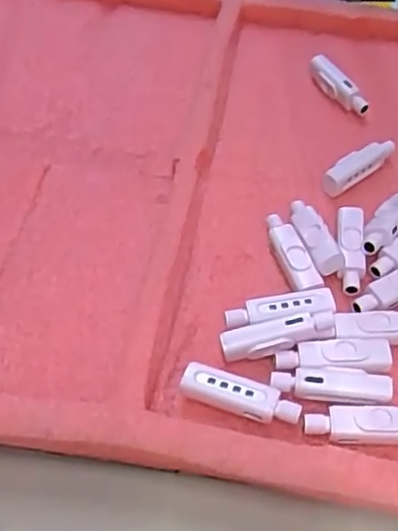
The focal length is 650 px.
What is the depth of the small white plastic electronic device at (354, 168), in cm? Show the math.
Opposite edges: (323, 189), (394, 143)
Real size ≈ 5.3 cm
Apparent size = √((394 − 323)² + (189 − 143)²) = 85 px
Distance = focal length × real size / apparent size = 650 × 5.3 / 85 = 40.5 cm
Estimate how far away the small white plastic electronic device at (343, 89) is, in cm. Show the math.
Opposite edges: (310, 60), (366, 113)
Real size ≈ 5.3 cm
Apparent size = √((366 − 310)² + (113 − 60)²) = 77 px
Distance = focal length × real size / apparent size = 650 × 5.3 / 77 = 44.7 cm
